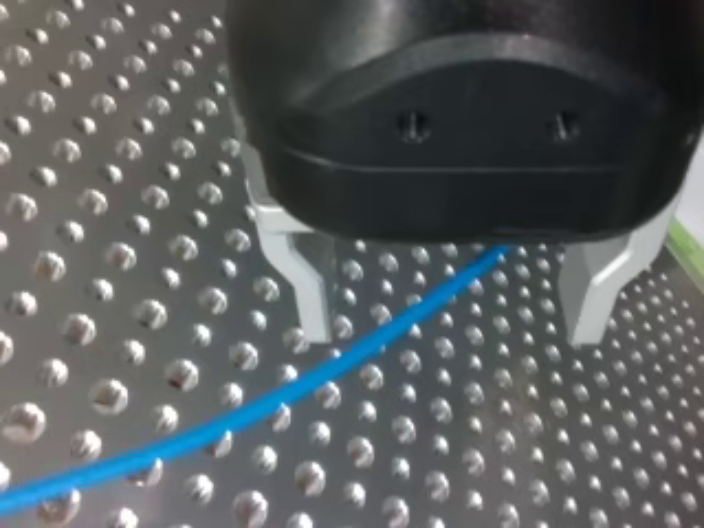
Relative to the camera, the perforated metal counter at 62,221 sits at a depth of 19.5 centimeters.
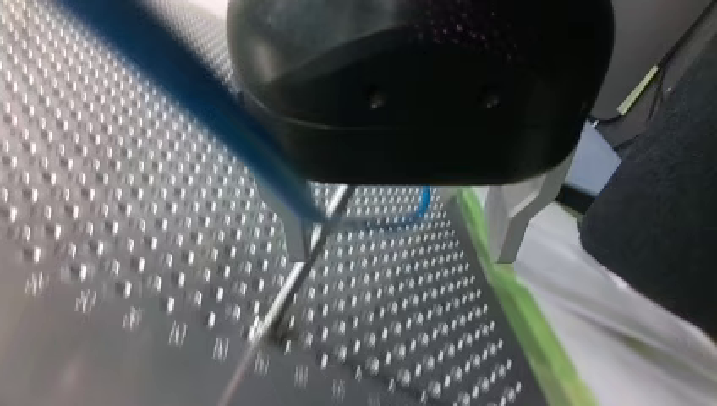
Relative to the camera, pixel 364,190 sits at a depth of 48.7 centimeters.
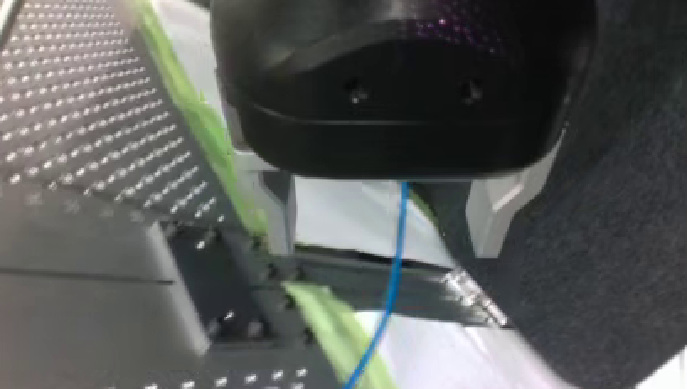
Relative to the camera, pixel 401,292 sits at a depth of 51.4 centimeters.
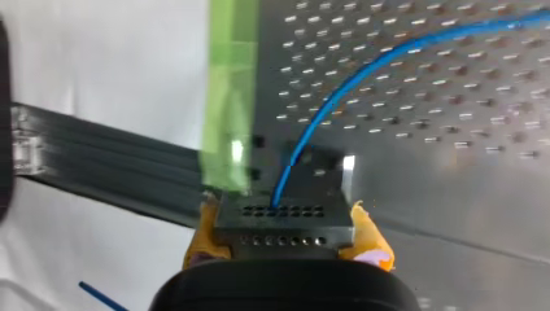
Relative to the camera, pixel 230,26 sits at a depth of 34.3 centimeters.
